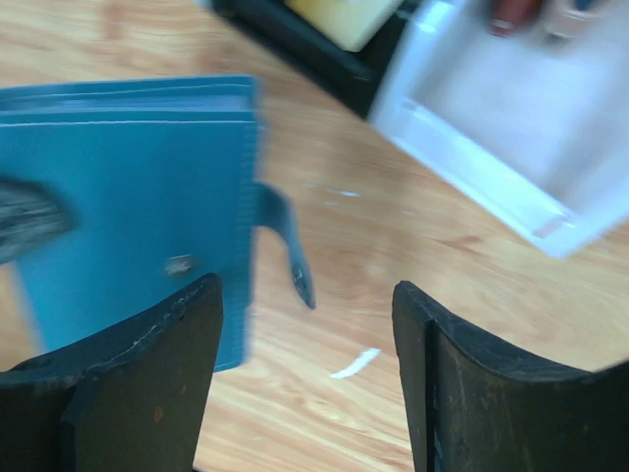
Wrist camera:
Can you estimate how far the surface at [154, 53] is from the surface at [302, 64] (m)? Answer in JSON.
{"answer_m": 0.122}
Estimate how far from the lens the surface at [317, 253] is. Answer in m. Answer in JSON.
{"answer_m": 0.274}
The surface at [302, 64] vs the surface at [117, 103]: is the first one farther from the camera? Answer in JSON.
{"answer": true}
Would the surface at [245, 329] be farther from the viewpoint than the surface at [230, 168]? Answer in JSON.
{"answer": true}
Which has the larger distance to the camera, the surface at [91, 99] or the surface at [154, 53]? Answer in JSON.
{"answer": "surface at [154, 53]"}
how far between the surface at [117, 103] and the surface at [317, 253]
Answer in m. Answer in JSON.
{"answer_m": 0.175}
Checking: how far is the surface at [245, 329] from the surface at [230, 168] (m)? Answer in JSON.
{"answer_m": 0.062}
